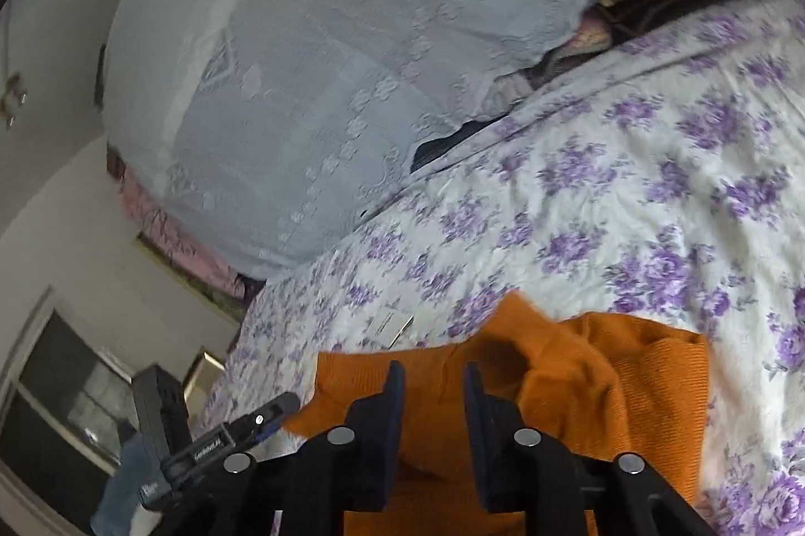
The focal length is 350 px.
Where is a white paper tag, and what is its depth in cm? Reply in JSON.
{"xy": [390, 324], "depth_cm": 40.8}
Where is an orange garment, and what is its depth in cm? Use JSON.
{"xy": [607, 384], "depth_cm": 14.2}
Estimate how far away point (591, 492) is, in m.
0.07
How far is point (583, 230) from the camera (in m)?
0.26
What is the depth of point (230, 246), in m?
1.04
